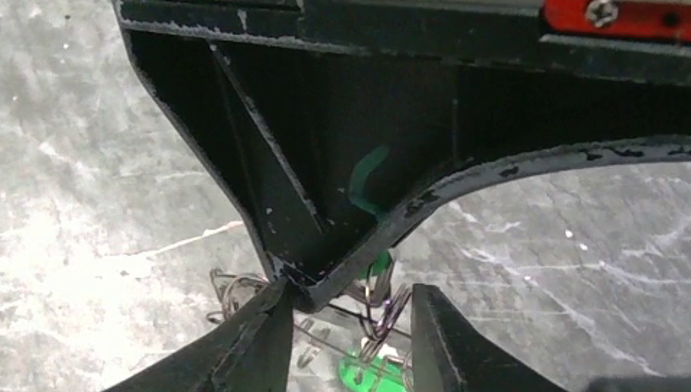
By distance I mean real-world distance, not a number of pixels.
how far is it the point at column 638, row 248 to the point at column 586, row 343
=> 0.063 m
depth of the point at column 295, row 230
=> 0.134 m
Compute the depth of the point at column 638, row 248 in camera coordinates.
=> 0.341 m
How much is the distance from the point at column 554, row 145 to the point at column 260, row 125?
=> 0.055 m
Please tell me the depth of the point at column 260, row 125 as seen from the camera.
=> 0.109 m
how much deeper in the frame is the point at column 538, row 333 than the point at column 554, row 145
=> 0.258 m
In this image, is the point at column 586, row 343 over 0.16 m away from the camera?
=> yes
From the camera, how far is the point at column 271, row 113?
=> 0.110 m
